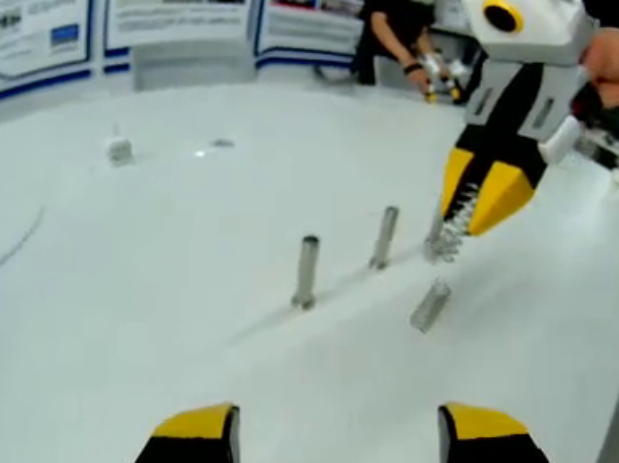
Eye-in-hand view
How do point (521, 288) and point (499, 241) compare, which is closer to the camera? point (521, 288)
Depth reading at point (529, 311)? 26.5 cm
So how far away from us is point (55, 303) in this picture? 21.0 cm
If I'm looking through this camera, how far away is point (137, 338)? 20.1 cm
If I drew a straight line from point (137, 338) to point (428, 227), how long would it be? 31.3 cm
